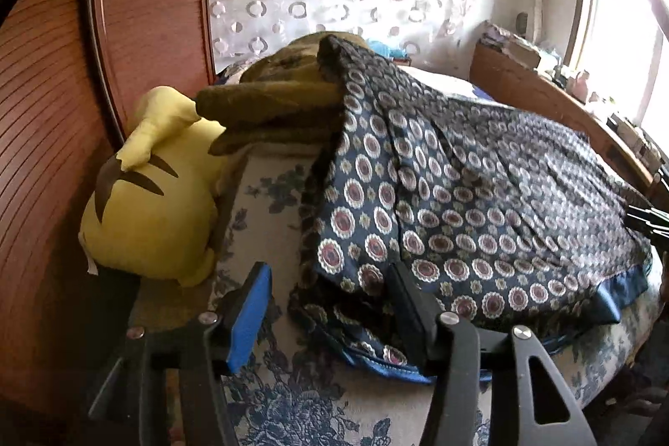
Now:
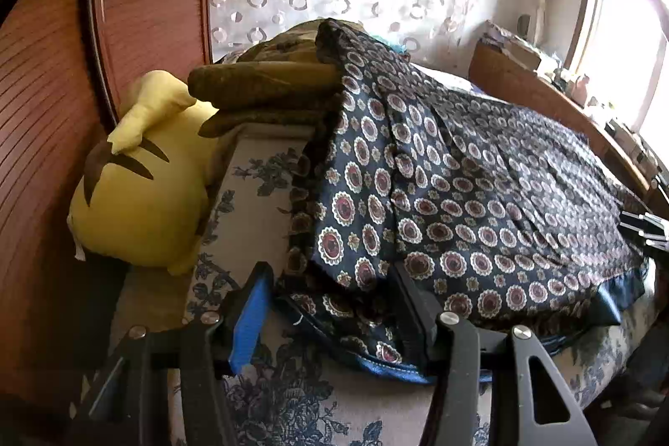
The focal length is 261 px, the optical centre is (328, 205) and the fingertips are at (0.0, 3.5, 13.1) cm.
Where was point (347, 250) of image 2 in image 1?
[347, 259]
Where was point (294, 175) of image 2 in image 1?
[302, 193]
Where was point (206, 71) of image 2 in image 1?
[213, 92]
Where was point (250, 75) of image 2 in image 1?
[257, 97]
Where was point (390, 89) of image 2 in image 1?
[391, 105]
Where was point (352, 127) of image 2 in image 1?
[353, 146]
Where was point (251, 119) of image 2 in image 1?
[259, 139]
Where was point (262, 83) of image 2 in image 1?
[269, 104]
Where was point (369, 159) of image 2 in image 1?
[372, 175]
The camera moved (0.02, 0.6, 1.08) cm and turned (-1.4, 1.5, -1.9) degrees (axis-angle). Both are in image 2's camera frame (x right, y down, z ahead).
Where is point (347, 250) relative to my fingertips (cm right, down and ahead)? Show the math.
Match in image 1: (347, 259)
Lens distortion: small
With the camera's turn undone = (347, 259) rotated by (1.4, -1.5, 1.9) degrees = (338, 253)
Shift in x = 338 - 347 = -9 px, too small to triangulate
Depth ≈ 11.8 cm
Right of the camera = (x - centre x) · depth / focal length = (347 - 328) · 11.8 / 261 = 0.9 cm
Down from the camera = (y - centre y) · depth / focal length = (250 - 205) · 11.8 / 261 = 2.0 cm
From the fingertips = (right, down, depth) - fingertips = (0.9, 2.0, 11.8) - (0.0, 3.5, 13.1) = (0.9, -1.5, -1.3) cm
Between the fingers? maybe
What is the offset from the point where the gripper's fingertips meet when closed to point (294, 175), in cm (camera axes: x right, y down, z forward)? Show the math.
Match in image 1: (302, 193)
Lens distortion: small
With the camera's turn undone = (302, 193) rotated by (1.4, -1.5, 1.9) degrees = (296, 186)
Shift in y = 186 - 175 = 11 px
Pixels from centre = 186 - 205 = -19 px
Depth = (focal length · move down - pixels from centre · move ahead) / shift = (261 · 0.6 - (-19) · 1.08) / 11 = (156.6 - (-20.52)) / 11 = 177.12 / 11 = 16.1 cm
Right of the camera = (x - centre x) · depth / focal length = (294 - 328) · 16.1 / 261 = -2.1 cm
Down from the camera = (y - centre y) · depth / focal length = (175 - 205) · 16.1 / 261 = -1.9 cm
From the fingertips = (right, down, depth) - fingertips = (-2.1, -1.9, 16.1) - (0.0, 3.5, 13.1) = (-2.1, -5.4, 3.0) cm
Between the fingers? no
